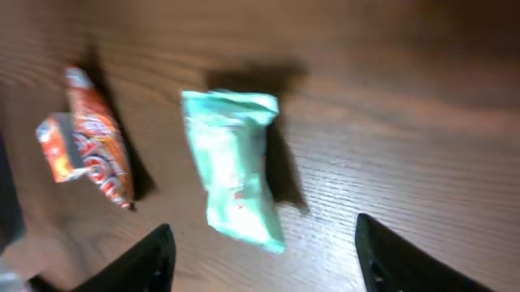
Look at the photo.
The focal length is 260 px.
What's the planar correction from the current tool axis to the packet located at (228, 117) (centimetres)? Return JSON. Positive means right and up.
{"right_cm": -1.9, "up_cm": 1.7}

